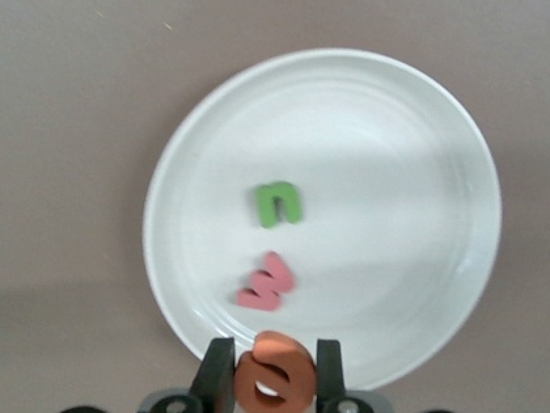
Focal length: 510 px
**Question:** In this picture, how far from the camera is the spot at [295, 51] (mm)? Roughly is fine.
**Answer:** The spot at [295, 51] sits about 275 millimeters away.

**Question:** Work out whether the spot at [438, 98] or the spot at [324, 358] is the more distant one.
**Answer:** The spot at [438, 98].

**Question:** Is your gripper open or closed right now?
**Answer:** It is partly closed, with its jaws around an orange object.

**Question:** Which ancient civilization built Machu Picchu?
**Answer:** Machu Picchu was built by the Inca in the 15th century.

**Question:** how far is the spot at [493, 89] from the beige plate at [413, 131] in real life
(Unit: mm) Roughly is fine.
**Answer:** Around 60 millimeters, point to point.

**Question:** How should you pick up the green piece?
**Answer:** Grip it lightly by its sides and lift it straight up, so it isn't squashed or knocked away.

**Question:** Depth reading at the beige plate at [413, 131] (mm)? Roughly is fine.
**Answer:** Approximately 281 millimeters.

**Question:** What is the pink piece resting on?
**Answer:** The white plate.

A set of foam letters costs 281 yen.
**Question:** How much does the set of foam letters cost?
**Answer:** 281 yen.

